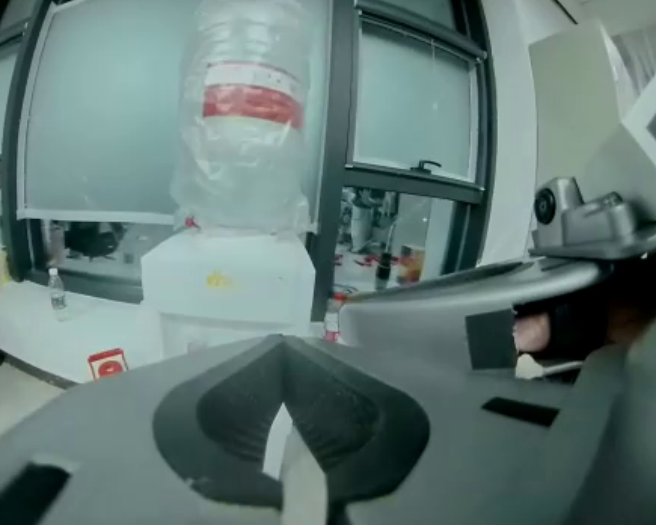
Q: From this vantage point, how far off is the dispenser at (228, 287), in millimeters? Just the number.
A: 343
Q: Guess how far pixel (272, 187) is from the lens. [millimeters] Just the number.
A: 379
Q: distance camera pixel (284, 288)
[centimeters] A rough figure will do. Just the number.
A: 37
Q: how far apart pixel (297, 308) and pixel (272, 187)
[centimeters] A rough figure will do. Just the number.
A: 22
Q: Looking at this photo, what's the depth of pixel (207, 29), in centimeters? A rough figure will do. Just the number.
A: 22
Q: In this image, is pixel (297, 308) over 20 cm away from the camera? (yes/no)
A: Yes
